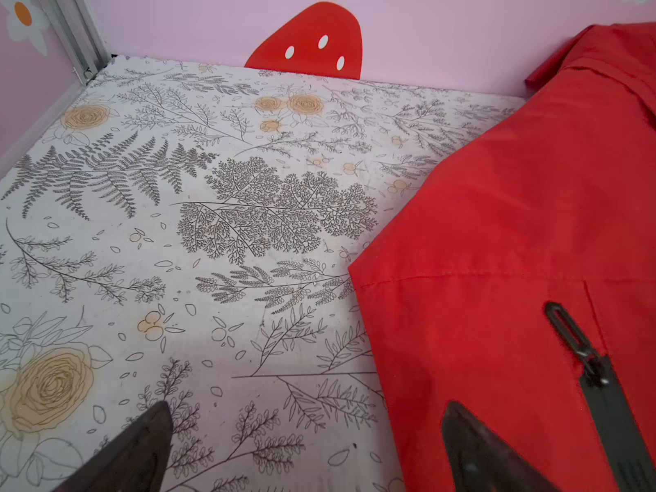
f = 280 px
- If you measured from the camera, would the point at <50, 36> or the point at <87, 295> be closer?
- That would be the point at <87, 295>.
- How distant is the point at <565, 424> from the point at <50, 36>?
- Looks like 533 millimetres.
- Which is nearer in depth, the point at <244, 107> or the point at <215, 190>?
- It's the point at <215, 190>.
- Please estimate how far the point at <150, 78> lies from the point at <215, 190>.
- ~203 millimetres
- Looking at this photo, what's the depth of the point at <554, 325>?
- 158 millimetres or so.
